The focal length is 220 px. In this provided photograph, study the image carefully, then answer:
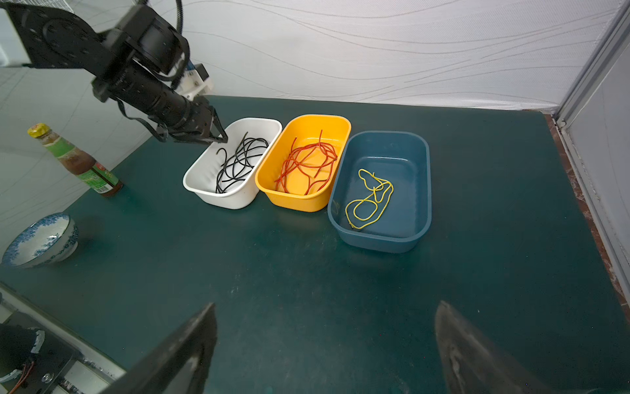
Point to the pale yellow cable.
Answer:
(370, 201)

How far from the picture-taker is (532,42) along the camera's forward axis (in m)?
0.48

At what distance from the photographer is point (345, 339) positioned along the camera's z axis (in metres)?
0.31

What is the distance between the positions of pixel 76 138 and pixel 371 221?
0.83 m

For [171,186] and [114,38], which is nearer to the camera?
[114,38]

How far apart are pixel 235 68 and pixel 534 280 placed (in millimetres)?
932

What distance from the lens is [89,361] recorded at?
347 millimetres

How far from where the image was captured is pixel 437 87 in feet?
1.98

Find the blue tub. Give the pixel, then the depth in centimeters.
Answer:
[382,239], 32.6 centimeters

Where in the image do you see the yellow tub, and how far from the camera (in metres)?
(296, 201), 0.418 metres

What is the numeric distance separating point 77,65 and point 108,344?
390 mm

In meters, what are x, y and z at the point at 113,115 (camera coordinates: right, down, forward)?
(-0.659, -0.217, 0.683)

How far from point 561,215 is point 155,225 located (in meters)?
0.80

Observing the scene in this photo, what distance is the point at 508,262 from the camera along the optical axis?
13.38 inches

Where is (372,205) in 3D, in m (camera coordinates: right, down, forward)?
(0.094, 0.029, 0.439)

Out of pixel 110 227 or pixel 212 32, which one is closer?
pixel 110 227

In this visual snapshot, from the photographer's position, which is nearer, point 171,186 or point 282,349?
point 282,349

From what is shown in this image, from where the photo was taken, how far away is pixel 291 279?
0.38m

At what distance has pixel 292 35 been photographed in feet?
2.06

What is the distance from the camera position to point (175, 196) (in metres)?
0.55
